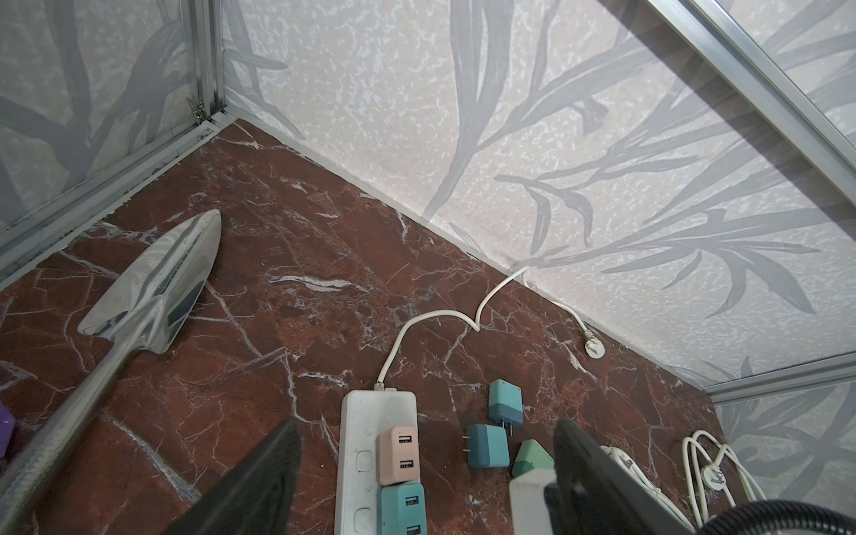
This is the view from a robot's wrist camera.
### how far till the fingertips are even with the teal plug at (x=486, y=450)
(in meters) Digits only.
0.16

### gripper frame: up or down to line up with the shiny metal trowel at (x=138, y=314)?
down

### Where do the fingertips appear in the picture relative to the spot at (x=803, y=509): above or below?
Above.

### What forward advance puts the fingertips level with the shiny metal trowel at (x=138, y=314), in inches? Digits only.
7

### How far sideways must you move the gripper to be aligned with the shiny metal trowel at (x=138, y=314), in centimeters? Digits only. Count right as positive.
-27

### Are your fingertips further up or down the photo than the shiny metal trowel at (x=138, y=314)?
Down.

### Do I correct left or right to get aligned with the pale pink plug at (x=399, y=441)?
left

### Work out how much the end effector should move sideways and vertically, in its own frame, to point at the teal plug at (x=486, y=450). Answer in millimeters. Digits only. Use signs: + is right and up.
(+71, -255)

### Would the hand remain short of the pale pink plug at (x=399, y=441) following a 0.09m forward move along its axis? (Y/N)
Y.

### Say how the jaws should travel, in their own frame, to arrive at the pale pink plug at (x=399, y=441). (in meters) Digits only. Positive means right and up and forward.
(-0.02, -0.17, +0.11)

